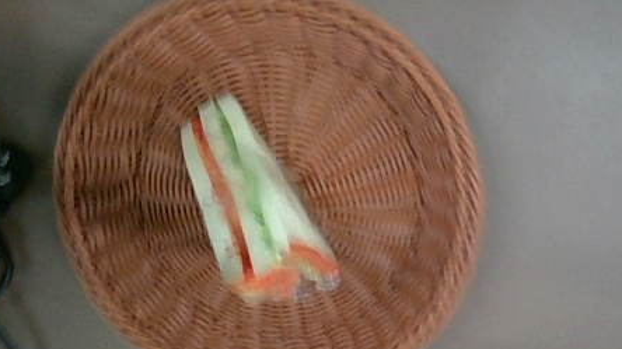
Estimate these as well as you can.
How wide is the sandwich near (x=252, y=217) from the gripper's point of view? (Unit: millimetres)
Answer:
Roughly 60 millimetres
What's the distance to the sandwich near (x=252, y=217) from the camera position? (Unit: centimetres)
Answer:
Roughly 31.5 centimetres
